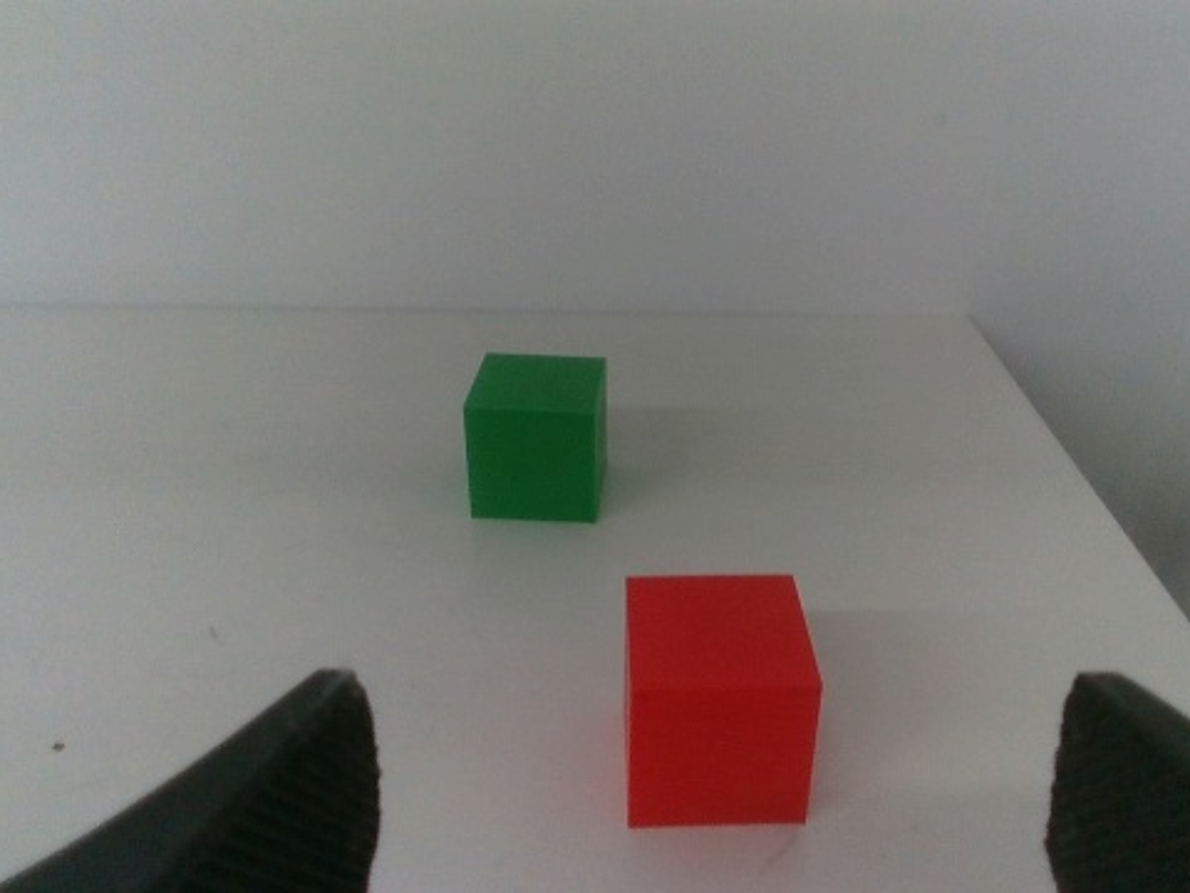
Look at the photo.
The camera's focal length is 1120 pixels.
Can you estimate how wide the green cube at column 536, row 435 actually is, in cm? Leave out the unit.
5.5
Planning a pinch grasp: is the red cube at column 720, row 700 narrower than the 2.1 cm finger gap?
No.
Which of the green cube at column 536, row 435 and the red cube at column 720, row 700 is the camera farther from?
green cube
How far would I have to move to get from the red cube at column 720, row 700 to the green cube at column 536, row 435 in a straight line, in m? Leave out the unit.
0.169
